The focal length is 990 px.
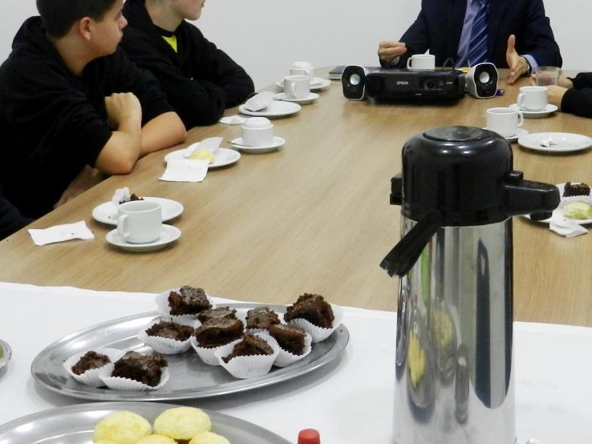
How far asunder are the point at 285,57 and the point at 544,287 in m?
3.83

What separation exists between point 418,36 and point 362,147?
5.27ft

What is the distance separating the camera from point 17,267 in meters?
1.65

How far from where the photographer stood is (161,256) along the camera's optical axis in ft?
5.54

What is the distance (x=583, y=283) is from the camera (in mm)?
1506

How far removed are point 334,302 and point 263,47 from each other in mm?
3881

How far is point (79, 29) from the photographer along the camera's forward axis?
2.49 m

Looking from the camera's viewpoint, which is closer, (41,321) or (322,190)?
(41,321)

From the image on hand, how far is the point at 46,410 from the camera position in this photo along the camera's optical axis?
109cm

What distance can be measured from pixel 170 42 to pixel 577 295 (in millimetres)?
2066

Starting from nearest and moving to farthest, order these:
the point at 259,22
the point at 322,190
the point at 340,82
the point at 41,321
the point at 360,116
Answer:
1. the point at 41,321
2. the point at 322,190
3. the point at 360,116
4. the point at 340,82
5. the point at 259,22

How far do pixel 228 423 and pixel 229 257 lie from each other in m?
0.65

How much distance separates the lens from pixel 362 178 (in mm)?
2184

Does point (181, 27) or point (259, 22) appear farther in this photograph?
point (259, 22)

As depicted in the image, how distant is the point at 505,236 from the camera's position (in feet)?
3.13

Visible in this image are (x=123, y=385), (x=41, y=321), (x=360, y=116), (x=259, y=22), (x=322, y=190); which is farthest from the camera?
(x=259, y=22)

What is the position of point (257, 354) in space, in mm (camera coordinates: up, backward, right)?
(-155, -1161, -45)

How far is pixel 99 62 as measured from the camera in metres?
2.69

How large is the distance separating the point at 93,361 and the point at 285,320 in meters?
0.24

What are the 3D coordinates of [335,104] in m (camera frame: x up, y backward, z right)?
(0.37, -3.05, 0.12)

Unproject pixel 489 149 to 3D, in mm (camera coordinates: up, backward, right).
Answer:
(68, -911, 180)

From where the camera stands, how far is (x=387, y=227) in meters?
1.83

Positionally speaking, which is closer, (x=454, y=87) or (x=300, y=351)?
(x=300, y=351)
